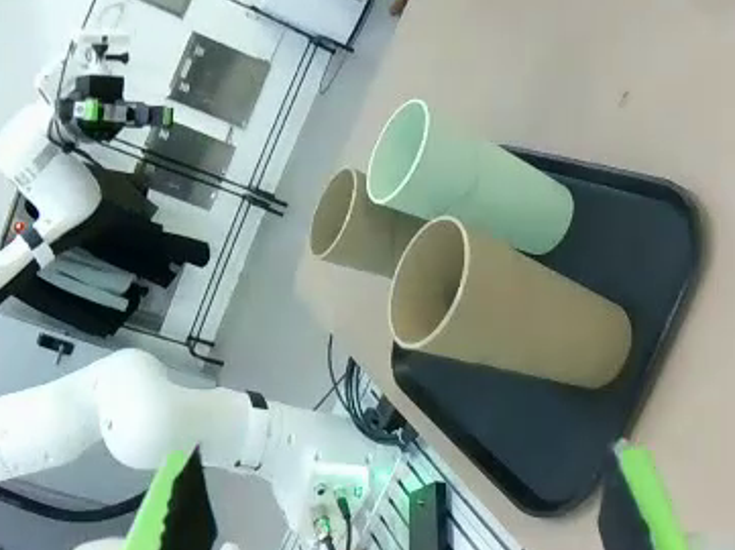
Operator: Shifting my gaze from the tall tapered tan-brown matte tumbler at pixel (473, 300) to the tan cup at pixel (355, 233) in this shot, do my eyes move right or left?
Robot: left
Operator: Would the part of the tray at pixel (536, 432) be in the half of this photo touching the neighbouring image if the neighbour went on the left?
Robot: no
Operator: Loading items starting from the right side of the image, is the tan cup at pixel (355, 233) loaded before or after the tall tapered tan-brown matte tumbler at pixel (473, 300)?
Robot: after
